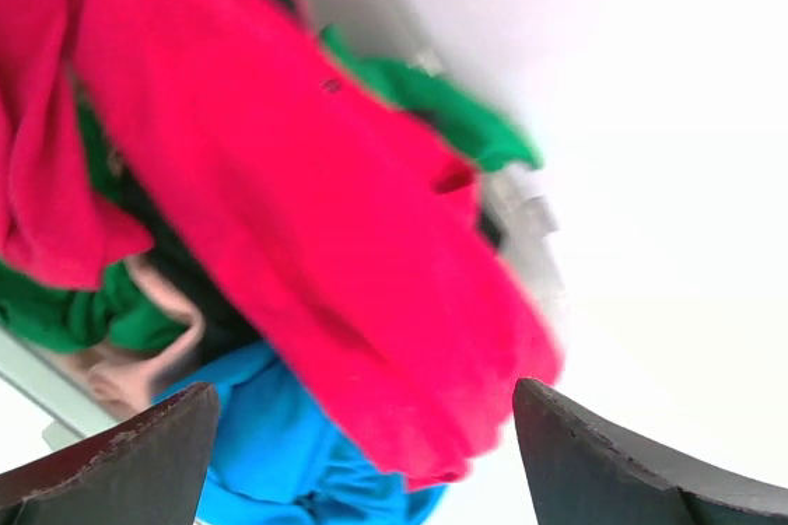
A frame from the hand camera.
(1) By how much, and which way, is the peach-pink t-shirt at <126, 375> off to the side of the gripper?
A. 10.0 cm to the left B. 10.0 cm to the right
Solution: A
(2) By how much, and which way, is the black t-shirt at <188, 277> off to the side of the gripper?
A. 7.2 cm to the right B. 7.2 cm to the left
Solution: B
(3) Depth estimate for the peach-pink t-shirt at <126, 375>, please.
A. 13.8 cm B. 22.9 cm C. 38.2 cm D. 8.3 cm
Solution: B
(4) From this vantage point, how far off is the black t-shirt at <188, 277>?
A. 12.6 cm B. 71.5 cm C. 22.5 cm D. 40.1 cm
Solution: C
